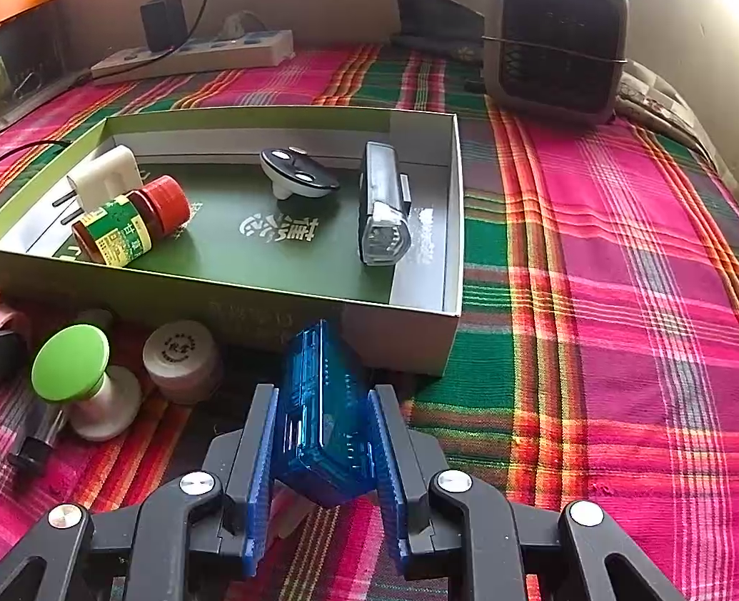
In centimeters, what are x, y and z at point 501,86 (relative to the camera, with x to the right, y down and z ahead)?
(11.2, -17.1, 31.6)

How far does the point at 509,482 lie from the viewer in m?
0.13

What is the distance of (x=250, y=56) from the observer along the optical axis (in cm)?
40.5

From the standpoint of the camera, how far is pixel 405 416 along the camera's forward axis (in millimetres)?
149

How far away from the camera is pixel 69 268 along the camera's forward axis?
0.15 metres

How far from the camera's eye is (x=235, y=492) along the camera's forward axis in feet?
0.24

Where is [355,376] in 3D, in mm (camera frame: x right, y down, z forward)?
(-4, 22, 126)

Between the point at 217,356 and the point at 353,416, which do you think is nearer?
the point at 353,416

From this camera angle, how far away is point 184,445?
0.14 metres

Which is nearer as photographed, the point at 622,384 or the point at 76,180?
the point at 622,384

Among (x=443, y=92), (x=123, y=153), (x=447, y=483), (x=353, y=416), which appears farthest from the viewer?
(x=443, y=92)

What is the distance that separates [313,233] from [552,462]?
14.9cm

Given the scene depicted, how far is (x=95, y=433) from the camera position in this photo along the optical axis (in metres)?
0.13

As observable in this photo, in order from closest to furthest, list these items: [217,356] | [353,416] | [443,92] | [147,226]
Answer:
[353,416] → [217,356] → [147,226] → [443,92]

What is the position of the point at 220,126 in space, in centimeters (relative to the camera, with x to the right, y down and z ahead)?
(-9.2, -11.1, 25.2)

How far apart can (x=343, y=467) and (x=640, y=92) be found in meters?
0.45

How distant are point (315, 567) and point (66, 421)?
10.6 cm

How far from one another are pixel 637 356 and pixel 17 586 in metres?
0.21

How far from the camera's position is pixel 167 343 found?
146 millimetres

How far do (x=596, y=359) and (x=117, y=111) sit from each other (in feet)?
1.46

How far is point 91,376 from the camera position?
0.12 m

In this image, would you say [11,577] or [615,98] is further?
[615,98]

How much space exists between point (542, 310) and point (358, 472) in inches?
4.70
